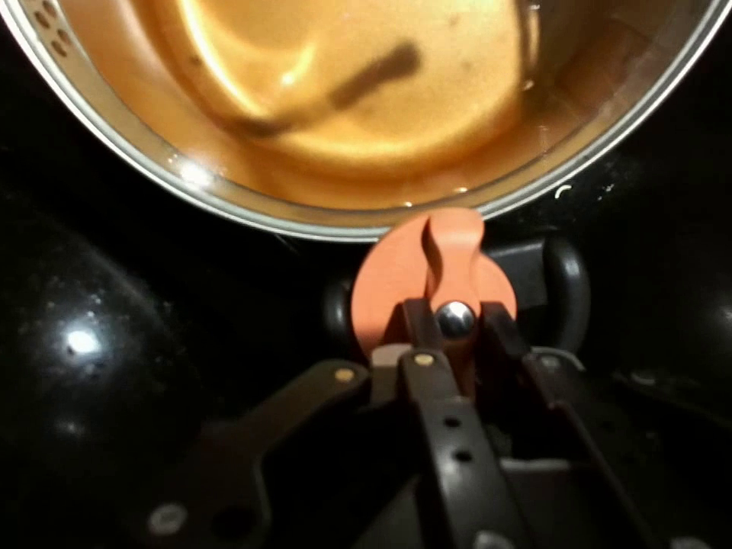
Input: depth check: the black handle @ (569, 293) vs the surface at (674, 136), which is farther
Output: The surface at (674, 136).
Input: How far are the black handle @ (569, 293) and the surface at (674, 136) from each other? Use millimeters. No need to be exact.
Output: 180 mm.
Input: Measure the straight-line distance from the surface at (731, 245) to the surface at (374, 140). Use millimeters. No need to be exact.
Output: 206 mm.
Input: Give the depth of the surface at (485, 298) relative to the camera. Use millimeters. No need to be exact.
Output: 167 mm.
